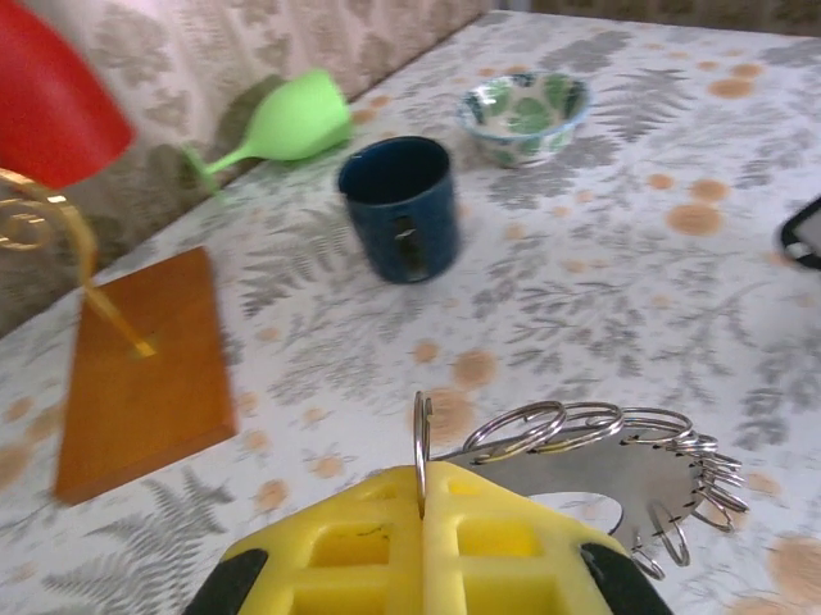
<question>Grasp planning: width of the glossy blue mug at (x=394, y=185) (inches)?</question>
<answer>3.0 in</answer>
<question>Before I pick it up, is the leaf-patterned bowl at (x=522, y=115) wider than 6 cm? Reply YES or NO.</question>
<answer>YES</answer>
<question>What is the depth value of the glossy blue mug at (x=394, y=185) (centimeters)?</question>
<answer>41.4 cm</answer>
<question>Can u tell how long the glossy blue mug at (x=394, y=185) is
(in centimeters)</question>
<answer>11.6 cm</answer>
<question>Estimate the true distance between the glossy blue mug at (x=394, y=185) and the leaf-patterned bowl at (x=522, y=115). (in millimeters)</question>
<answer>186 mm</answer>
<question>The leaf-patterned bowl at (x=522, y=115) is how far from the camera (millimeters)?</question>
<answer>510 mm</answer>
